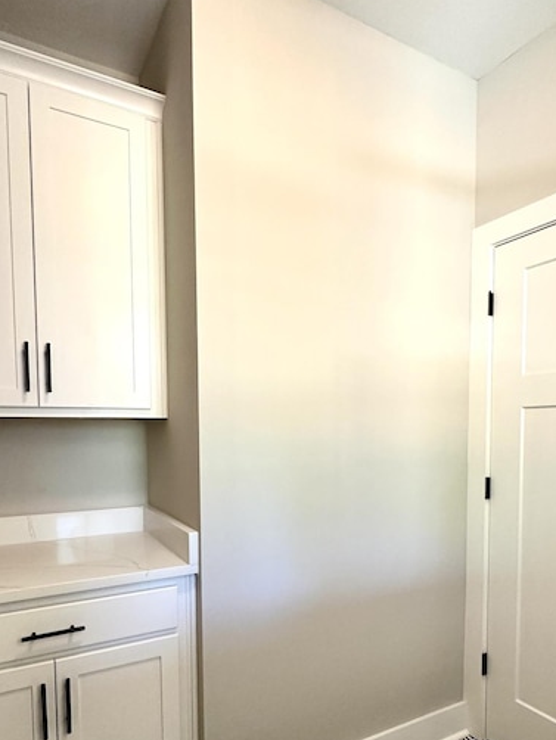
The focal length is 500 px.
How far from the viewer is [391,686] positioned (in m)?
1.82

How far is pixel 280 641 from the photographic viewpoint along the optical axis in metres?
1.61

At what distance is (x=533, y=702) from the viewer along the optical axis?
5.65 ft

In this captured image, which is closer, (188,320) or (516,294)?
(188,320)

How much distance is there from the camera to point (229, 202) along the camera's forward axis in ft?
5.63

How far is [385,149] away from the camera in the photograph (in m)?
2.08

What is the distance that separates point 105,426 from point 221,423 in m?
0.77

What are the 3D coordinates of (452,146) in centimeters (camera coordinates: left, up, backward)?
(-74, 90, -226)

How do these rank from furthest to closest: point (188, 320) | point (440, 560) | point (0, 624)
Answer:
point (440, 560)
point (188, 320)
point (0, 624)

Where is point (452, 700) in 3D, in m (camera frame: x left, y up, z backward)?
(-0.79, -1.49, -1.96)

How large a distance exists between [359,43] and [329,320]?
1.04 m

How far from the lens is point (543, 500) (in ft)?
5.93

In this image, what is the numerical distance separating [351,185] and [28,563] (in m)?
1.76

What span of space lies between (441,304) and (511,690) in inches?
64.9

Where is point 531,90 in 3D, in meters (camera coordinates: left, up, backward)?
(-0.99, 1.05, -2.11)

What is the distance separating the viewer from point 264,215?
1771mm

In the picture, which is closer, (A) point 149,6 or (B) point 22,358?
(B) point 22,358

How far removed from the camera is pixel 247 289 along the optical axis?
1705 mm

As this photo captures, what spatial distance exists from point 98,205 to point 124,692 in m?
1.61

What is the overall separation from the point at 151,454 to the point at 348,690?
4.12 ft

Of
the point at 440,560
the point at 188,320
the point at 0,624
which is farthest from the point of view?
the point at 440,560

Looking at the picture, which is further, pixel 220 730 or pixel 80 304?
pixel 80 304

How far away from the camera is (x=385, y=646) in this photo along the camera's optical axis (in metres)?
1.83
